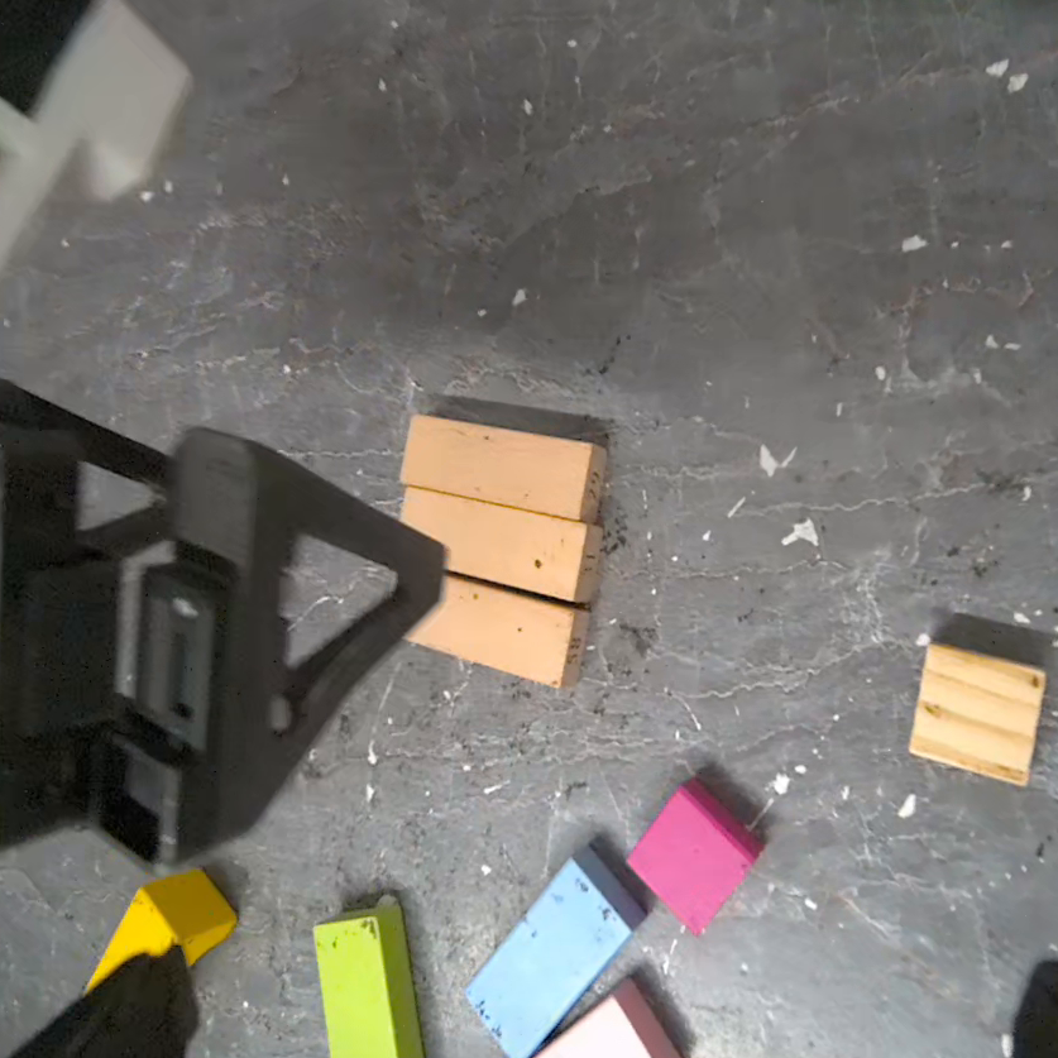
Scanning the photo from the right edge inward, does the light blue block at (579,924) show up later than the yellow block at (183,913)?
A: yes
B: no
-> B
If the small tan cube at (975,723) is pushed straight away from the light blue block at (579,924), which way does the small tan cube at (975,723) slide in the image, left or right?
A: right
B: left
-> A
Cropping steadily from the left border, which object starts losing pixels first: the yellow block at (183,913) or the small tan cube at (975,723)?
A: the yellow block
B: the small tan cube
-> A
